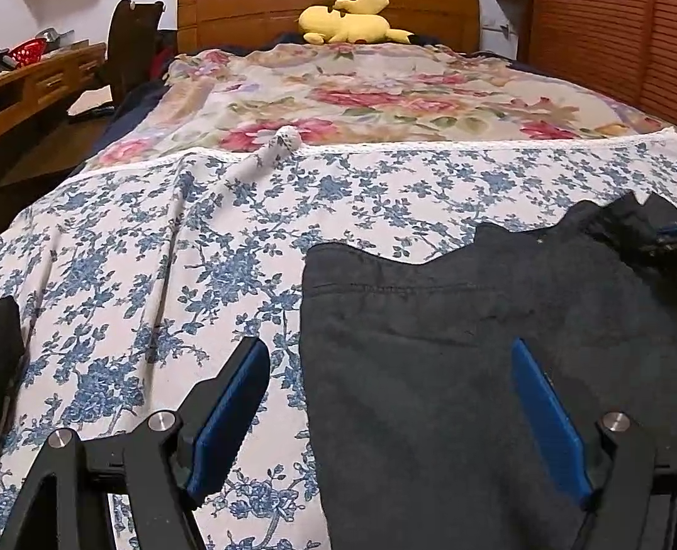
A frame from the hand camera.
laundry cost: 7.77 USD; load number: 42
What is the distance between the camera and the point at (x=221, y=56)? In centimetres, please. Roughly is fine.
122
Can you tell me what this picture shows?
It shows a dark gray piece of clothing or fabric lying on a bed with floral covers, seen from between the jaws of a gripper.
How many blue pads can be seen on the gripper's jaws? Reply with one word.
Two
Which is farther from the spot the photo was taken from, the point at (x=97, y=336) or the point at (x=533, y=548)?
point at (x=97, y=336)
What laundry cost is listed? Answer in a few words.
7.77 USD
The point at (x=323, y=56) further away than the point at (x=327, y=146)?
Yes
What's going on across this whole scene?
A gripper with blue-padded jaws is held over a bed, where a dark gray cloth item lies on a white cover with a blue floral print. Farther back are a colorful floral cover, a yellow plush toy and a wooden headboard. A wooden desk and a chair stand on the left, and a slatted reddish-brown wooden surface is on the right.
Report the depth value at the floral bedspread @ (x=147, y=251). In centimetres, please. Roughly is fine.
36
